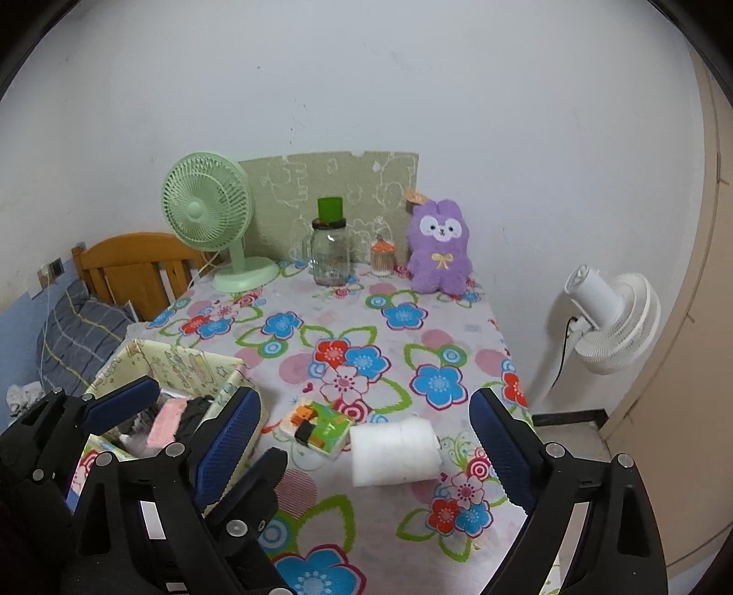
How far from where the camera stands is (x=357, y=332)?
46.7cm

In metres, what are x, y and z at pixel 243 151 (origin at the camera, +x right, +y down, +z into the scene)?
(-0.309, -0.414, 0.585)

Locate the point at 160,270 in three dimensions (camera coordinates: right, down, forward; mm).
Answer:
(-719, -150, 797)

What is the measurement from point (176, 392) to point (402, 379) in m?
0.32

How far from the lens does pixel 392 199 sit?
0.62 metres

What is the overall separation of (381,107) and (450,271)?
0.40 m

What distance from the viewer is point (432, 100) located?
481 mm

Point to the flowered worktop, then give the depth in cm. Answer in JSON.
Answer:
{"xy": [376, 321], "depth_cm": 49.3}

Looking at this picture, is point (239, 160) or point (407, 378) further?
point (239, 160)

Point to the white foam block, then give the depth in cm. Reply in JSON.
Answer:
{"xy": [394, 451], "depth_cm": 25.5}

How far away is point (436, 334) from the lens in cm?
46.0

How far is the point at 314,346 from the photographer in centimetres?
43.4

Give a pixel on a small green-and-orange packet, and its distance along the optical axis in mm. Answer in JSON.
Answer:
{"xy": [321, 426], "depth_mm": 283}

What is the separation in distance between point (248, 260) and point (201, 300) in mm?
179

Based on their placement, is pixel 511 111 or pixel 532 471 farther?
pixel 511 111

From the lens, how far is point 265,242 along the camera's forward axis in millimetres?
721

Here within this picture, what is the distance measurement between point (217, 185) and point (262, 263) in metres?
0.26

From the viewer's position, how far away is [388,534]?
0.660ft

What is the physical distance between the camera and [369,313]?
1.682ft

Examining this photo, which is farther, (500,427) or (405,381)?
(405,381)
